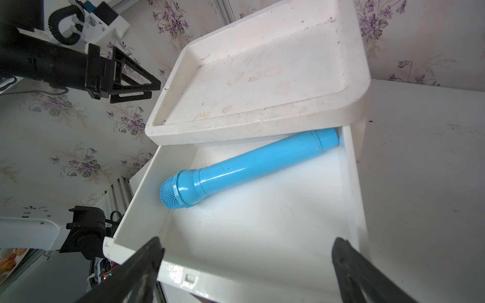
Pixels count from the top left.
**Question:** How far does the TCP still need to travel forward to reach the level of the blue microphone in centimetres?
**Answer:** around 11.6 centimetres

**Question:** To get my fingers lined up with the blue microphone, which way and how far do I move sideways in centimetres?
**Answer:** left by 6.8 centimetres

